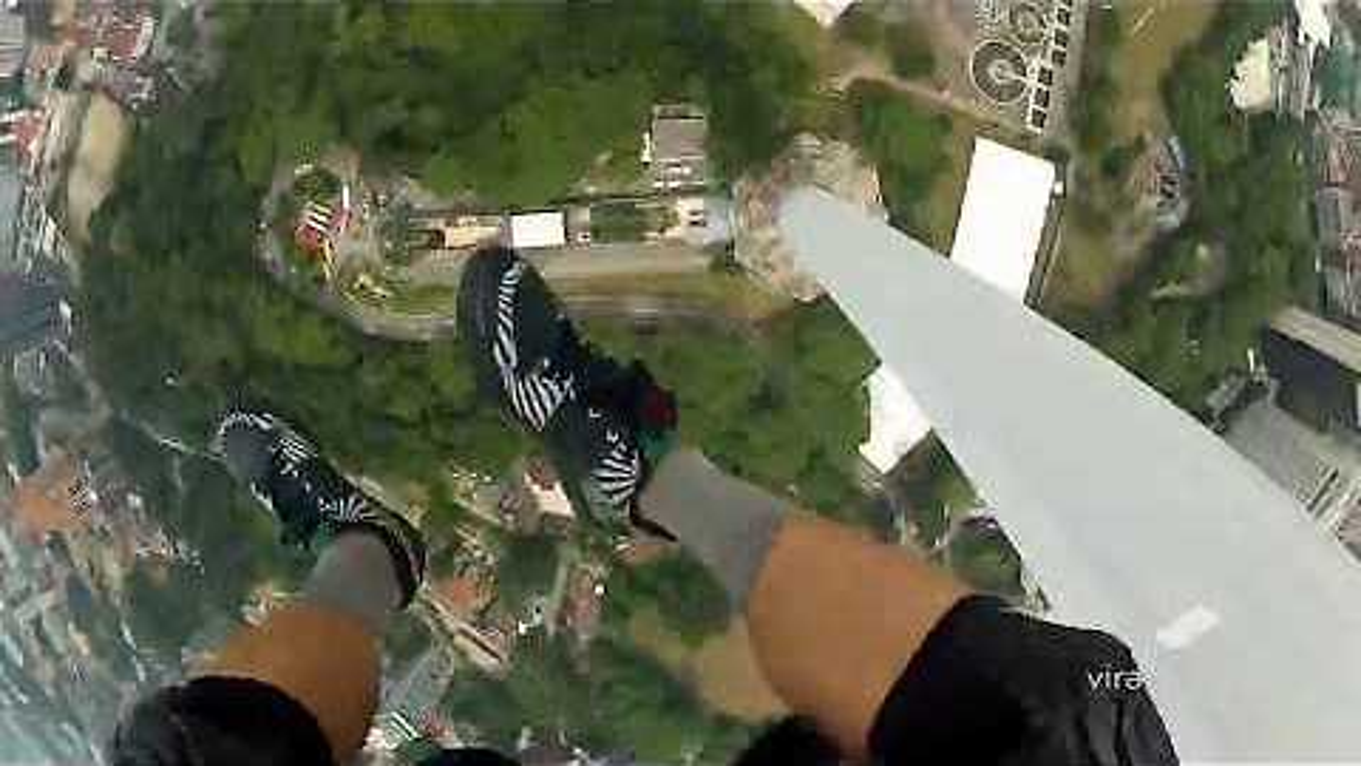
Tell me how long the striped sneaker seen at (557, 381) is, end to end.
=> approximately 26 cm
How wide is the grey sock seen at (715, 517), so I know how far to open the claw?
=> approximately 8 cm
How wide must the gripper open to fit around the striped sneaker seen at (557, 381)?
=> approximately 9 cm
